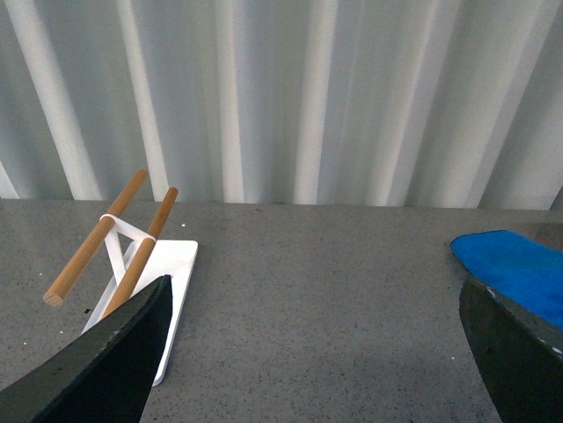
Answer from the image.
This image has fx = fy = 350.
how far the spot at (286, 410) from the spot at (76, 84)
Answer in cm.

about 58.3 centimeters

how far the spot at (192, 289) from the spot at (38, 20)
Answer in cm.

about 45.3 centimeters

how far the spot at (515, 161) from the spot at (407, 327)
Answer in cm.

about 47.4 centimeters

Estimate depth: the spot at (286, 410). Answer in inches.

about 13.8 inches

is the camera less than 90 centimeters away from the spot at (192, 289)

yes

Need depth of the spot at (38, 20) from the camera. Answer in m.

about 0.510 meters

